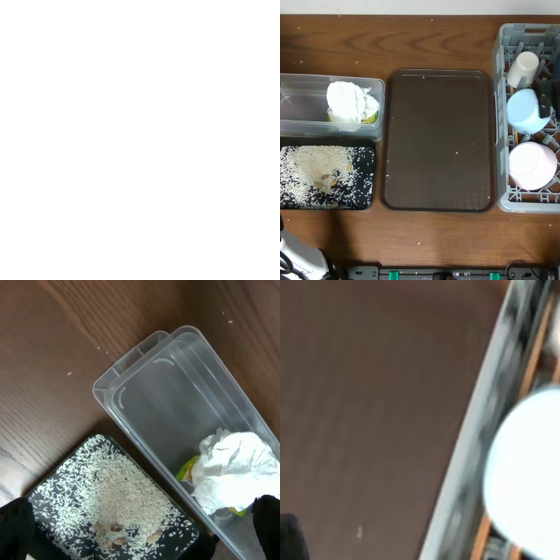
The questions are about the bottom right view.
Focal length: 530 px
What distance separates the spot at (441, 511) from the camera?
=> 31.6 centimetres
Straight-line distance, the spot at (477, 441) to the spot at (282, 478)?
=> 16.8 centimetres
Say the depth of the spot at (385, 508).
=> 42.2 centimetres
How far away does the spot at (312, 537) sit from the point where this was shot?
=> 42.7 centimetres
From the camera, how far is the spot at (477, 441)?
=> 34.8 centimetres
How far into the scene is the spot at (300, 508), counting from the camera?
=> 43.4 centimetres
Estimate how far from the lens the spot at (356, 529) is.
=> 42.2 centimetres
